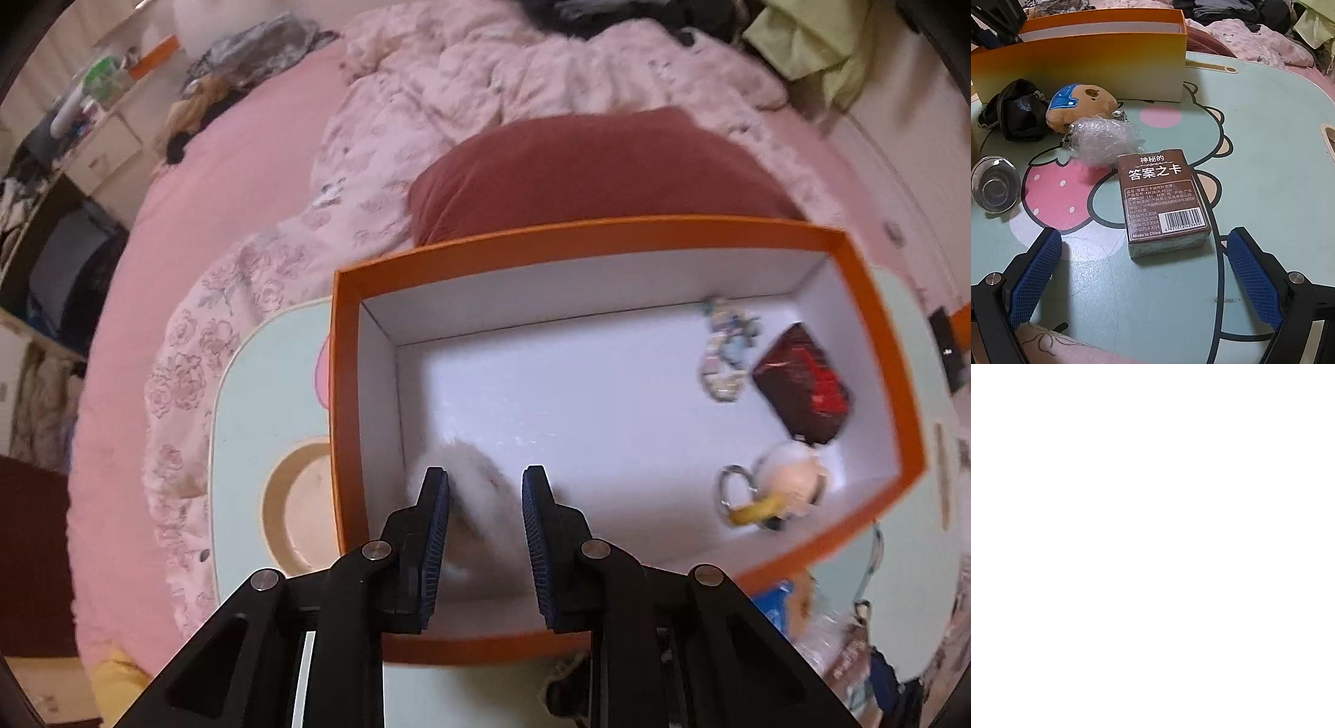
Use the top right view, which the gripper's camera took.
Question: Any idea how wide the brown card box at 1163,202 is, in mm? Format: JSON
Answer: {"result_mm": 40}

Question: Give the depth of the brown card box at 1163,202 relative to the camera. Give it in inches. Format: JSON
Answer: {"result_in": 4.4}

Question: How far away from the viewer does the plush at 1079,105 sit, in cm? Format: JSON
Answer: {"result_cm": 15.4}

